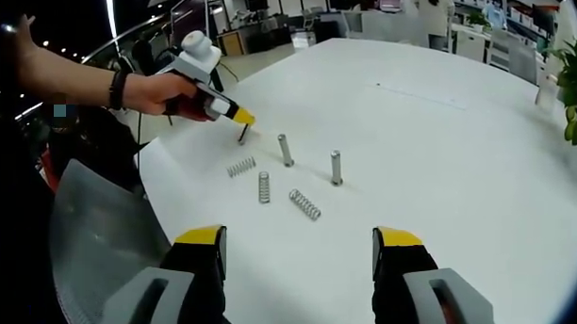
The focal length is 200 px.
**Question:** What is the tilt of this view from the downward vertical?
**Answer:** 47 degrees

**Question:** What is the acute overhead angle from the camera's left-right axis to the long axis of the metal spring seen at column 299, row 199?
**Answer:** 54 degrees

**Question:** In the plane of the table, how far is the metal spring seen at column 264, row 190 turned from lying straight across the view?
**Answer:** 86 degrees

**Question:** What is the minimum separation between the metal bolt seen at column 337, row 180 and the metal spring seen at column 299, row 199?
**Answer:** 4.4 centimetres

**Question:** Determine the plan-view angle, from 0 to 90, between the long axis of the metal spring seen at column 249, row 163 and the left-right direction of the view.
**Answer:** 29 degrees

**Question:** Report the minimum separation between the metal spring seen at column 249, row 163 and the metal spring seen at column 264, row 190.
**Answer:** 3.1 centimetres

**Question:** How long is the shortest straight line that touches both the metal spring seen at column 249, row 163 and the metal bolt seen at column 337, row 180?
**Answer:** 13.9 centimetres

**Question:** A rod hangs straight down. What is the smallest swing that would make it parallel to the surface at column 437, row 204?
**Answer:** 90 degrees

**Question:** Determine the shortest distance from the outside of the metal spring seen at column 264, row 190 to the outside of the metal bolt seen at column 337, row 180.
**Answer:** 9.1 centimetres

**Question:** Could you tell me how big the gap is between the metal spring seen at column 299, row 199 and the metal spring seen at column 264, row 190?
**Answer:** 2.9 centimetres

